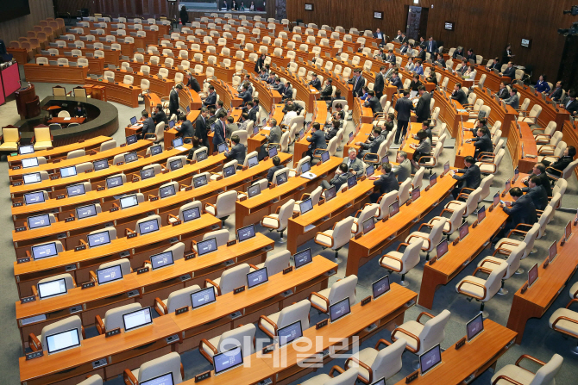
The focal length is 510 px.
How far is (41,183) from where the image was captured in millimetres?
10953

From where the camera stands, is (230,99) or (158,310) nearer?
(158,310)

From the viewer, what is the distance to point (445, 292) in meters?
8.38

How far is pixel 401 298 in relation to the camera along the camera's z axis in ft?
23.6

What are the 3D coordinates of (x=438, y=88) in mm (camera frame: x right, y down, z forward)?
(4924, -3434, 16844)

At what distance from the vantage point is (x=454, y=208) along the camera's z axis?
9.81 meters

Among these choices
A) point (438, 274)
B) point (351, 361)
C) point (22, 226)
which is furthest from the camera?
point (22, 226)

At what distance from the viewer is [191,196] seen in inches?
401

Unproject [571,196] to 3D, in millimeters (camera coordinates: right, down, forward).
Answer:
(5914, 90, 10719)

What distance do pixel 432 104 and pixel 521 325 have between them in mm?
9381

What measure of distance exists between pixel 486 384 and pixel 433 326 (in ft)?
3.95

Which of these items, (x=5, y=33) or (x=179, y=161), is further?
(x=5, y=33)

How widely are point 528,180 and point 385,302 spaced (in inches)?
184

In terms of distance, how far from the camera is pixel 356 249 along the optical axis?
27.6 ft

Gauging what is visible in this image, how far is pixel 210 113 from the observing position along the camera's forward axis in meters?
13.7

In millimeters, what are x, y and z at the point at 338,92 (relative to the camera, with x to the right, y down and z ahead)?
(1516, -3058, 15648)

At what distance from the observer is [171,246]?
27.2 feet

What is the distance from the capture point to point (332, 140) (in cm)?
1253

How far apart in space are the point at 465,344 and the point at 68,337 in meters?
4.82

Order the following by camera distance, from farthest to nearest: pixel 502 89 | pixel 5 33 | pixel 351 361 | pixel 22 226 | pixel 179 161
pixel 5 33
pixel 502 89
pixel 179 161
pixel 22 226
pixel 351 361

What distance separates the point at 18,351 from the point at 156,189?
4.64 meters

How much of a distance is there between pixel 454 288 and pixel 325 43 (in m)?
17.7

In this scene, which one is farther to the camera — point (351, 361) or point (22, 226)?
point (22, 226)
